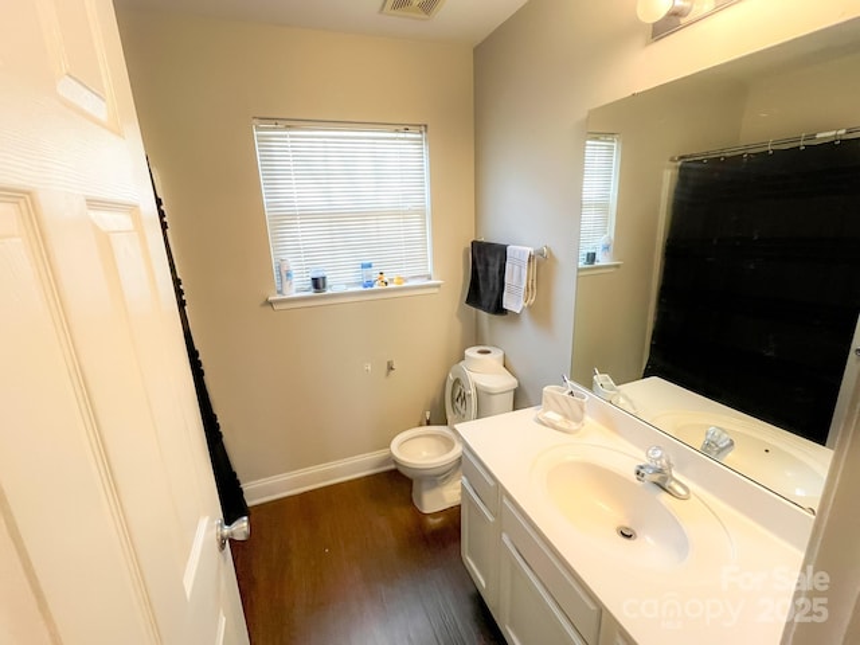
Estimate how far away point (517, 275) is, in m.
1.89
